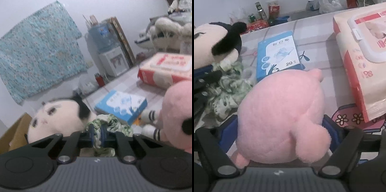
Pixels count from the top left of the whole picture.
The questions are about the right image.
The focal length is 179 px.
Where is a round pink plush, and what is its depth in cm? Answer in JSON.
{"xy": [281, 112], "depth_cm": 10.6}
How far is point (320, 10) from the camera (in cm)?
138.9
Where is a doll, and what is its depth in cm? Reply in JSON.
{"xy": [205, 41], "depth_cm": 28.7}
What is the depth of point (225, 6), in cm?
176.2
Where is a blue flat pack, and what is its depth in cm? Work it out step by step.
Position in the image: (279, 55)
Endpoints: (257, 61), (296, 48)
Size in pixels = sqrt((296 - 257)^2 + (61 - 48)^2) = 41 px
Actual size: about 7.1 cm
Depth = focal length * actual size / size in pixels = 179 * 7.1 / 41 = 31.0 cm
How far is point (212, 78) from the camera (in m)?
0.227
